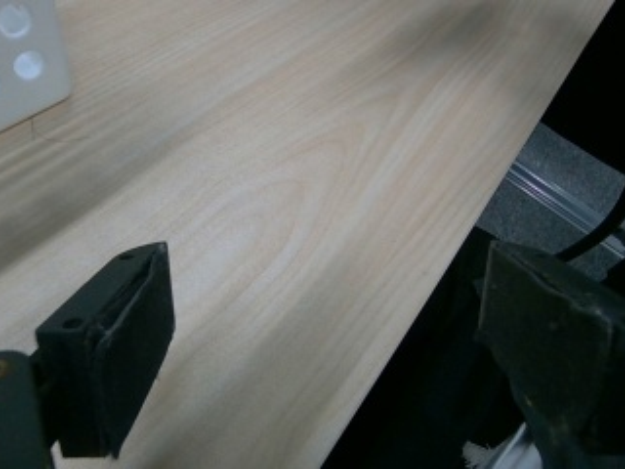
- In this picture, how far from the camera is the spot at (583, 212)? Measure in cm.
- 117.4 cm
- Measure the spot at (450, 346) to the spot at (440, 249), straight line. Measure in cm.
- 8.3 cm
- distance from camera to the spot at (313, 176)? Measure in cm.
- 16.4 cm
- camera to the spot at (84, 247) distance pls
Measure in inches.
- 5.0 in
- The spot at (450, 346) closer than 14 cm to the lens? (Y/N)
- N
